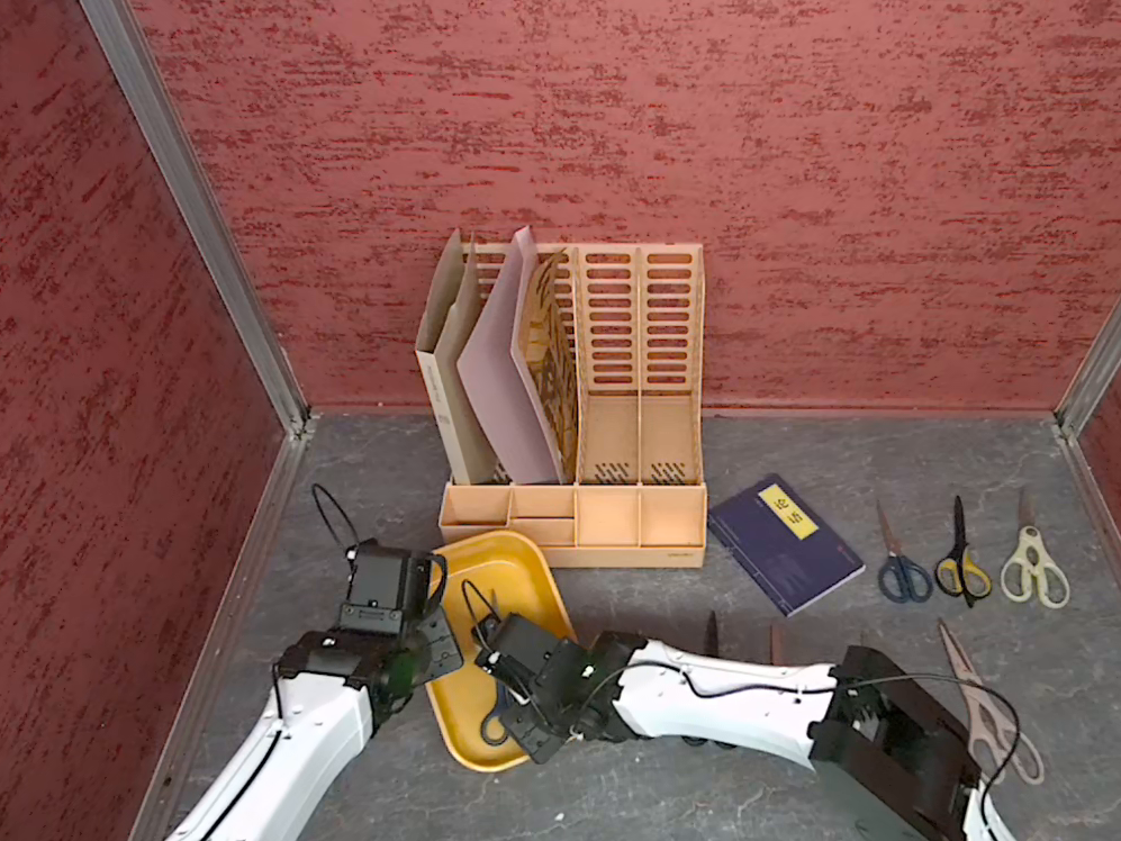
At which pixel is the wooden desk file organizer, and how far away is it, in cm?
(633, 494), 102.2 cm
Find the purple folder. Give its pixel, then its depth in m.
(489, 367), 0.957 m
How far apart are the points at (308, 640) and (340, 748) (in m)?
0.096
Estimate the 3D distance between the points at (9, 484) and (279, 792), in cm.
44.9
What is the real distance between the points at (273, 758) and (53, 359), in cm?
50.6
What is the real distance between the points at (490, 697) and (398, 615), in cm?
27.8
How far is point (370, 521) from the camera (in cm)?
111.1
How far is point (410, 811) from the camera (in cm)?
86.4
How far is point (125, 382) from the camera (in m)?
0.874
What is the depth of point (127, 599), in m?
0.882
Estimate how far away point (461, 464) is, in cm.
99.7
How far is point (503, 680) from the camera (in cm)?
72.0
